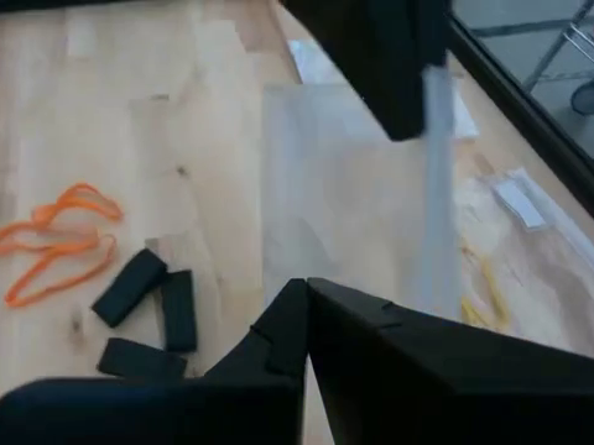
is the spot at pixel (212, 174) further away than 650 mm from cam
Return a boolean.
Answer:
False
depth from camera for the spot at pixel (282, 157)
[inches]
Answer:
It's 13.6 in away.
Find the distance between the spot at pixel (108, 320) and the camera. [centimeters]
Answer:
Somewhere near 24.2 cm.
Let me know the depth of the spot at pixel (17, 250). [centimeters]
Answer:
I'd say 26.9 cm.
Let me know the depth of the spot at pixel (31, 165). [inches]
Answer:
I'd estimate 12.2 in.
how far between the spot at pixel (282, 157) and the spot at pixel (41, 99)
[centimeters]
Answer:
My estimate is 23.0 cm.
